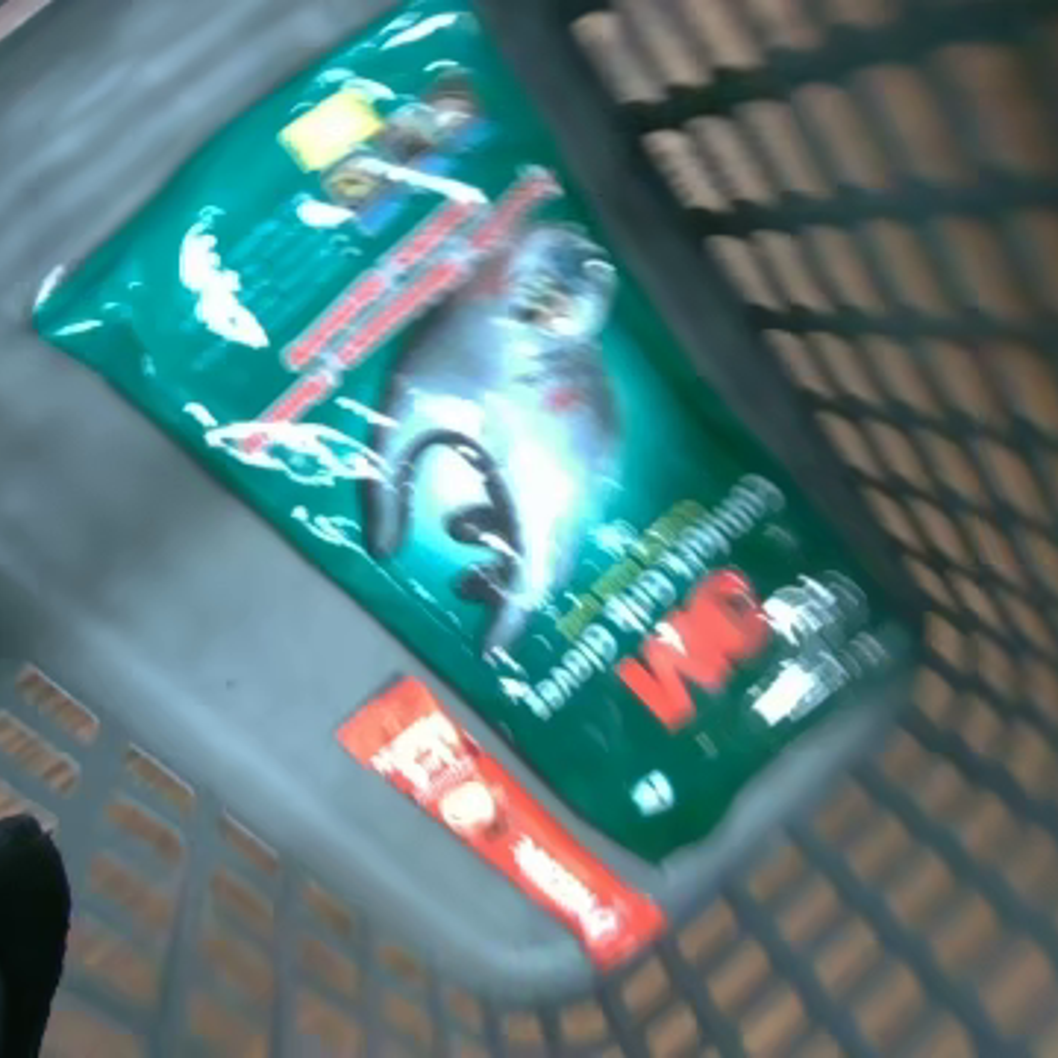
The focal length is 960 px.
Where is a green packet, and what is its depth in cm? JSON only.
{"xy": [362, 312], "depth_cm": 26.3}
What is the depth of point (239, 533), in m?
0.282
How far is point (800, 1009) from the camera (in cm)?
32.7
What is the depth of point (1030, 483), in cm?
25.9
